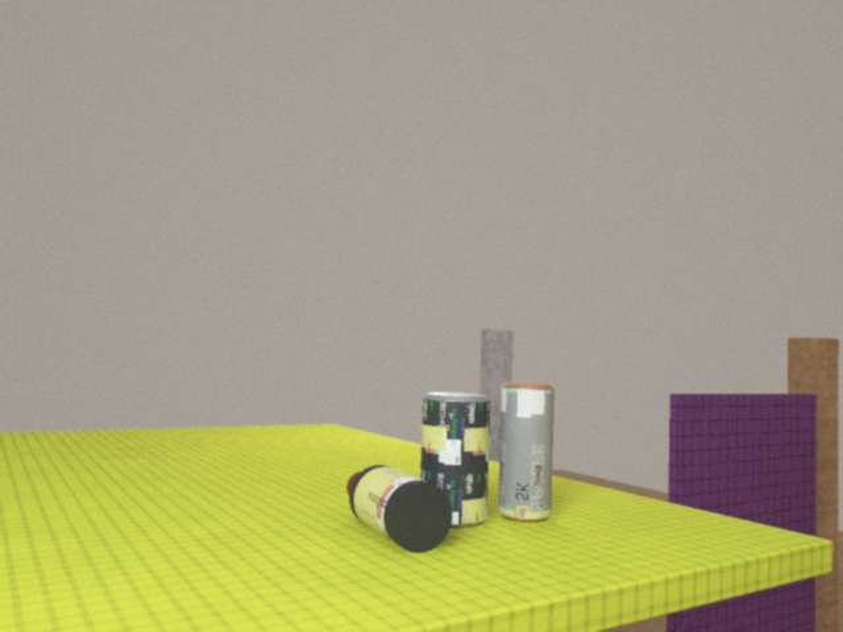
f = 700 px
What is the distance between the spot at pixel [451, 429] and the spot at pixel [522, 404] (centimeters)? 8.1 cm
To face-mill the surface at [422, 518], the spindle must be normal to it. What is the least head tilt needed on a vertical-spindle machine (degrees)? 90 deg
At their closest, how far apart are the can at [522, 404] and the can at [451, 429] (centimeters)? 1.8 cm
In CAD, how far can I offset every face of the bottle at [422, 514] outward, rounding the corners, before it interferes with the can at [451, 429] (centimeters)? 1.7 cm
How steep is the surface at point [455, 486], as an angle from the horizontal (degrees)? 90 deg
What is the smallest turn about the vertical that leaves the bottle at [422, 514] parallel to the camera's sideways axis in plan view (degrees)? 64 deg
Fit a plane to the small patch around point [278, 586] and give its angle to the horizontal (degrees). 0 deg
